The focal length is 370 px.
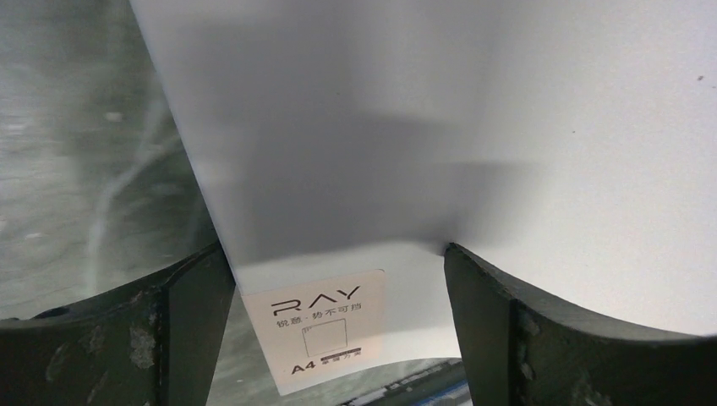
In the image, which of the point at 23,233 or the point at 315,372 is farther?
the point at 315,372

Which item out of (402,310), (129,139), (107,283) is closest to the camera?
(129,139)

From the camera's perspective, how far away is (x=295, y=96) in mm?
108

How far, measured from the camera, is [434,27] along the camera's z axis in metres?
0.106

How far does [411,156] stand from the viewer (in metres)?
0.128

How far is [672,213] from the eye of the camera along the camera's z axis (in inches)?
6.63

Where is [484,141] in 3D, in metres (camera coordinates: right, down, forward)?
(0.045, -0.023, 0.130)

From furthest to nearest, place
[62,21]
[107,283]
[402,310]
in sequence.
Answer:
1. [402,310]
2. [107,283]
3. [62,21]

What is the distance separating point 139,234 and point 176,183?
0.024 m

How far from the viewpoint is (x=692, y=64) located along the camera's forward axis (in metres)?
0.130

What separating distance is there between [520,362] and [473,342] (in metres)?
0.033

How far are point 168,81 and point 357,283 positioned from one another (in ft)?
0.345

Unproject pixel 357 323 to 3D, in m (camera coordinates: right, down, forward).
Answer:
(0.000, 0.058, 0.178)

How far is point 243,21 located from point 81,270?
10.5 cm

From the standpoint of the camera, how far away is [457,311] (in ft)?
0.434

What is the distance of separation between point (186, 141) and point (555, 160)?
5.19 inches

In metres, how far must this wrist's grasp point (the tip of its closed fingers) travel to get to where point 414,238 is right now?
0.030

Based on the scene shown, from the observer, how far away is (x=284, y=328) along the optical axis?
0.547ft

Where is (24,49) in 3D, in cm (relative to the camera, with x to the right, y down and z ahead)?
(-8.3, -3.9, 9.0)

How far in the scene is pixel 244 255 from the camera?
0.134m

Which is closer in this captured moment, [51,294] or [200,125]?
[200,125]

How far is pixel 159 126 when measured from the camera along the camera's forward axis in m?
0.113

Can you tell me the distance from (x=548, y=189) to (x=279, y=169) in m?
0.107

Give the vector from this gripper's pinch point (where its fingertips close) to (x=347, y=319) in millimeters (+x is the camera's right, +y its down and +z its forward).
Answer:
(1, 37, 24)

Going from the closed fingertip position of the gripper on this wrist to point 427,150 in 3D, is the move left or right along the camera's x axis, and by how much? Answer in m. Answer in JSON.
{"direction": "right", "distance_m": 0.030}

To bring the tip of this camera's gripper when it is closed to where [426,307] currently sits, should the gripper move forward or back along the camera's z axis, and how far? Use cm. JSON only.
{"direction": "forward", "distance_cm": 3.2}

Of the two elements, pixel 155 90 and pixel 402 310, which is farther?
pixel 402 310
